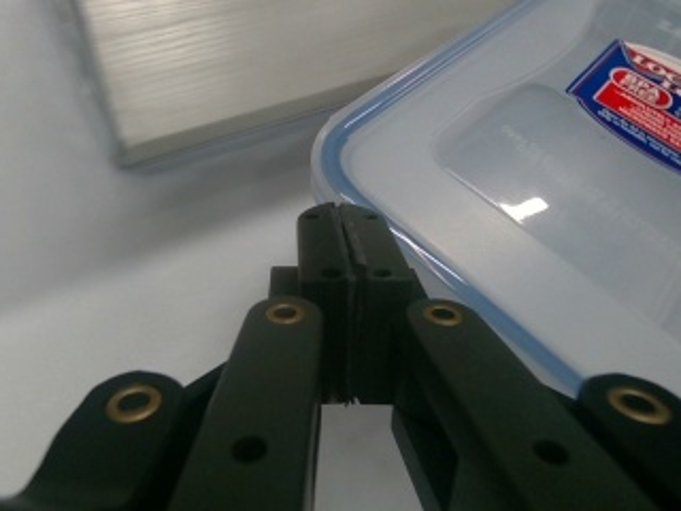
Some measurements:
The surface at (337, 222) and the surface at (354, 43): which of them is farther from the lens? the surface at (354, 43)
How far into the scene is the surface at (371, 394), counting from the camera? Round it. 9 cm
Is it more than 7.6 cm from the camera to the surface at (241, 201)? yes
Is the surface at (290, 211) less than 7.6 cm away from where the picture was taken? no
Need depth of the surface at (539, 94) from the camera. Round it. 22 cm
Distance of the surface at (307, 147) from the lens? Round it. 20 cm
